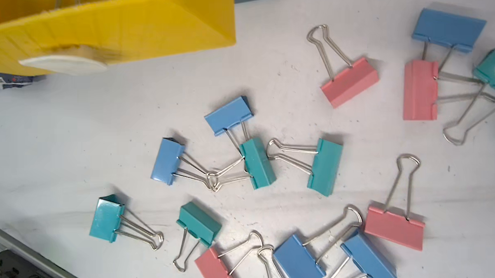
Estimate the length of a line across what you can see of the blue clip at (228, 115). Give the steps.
True size ≈ 5.0 cm
Opposite edges: (210, 126), (248, 105)
Size in the image = √((248 - 210)² + (126 - 105)²) = 43 px
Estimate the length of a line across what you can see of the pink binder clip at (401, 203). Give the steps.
True size ≈ 7.9 cm
Opposite edges: (392, 241), (414, 156)
Size in the image = √((414 - 392)² + (241 - 156)²) = 88 px
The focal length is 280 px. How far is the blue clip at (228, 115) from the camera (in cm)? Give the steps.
Depth = focal length × true size / size in the image = 280 × 5.0 / 43 = 32.6 cm
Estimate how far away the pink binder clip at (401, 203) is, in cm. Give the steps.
Depth = focal length × true size / size in the image = 280 × 7.9 / 88 = 25.1 cm
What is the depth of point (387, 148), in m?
0.275
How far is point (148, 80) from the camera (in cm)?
36.2
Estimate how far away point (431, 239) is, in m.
0.263
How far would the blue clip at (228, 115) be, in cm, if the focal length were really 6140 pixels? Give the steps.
Depth = focal length × true size / size in the image = 6140 × 5.0 / 43 = 714.0 cm
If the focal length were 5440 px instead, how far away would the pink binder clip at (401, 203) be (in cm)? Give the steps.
Depth = focal length × true size / size in the image = 5440 × 7.9 / 88 = 488.4 cm
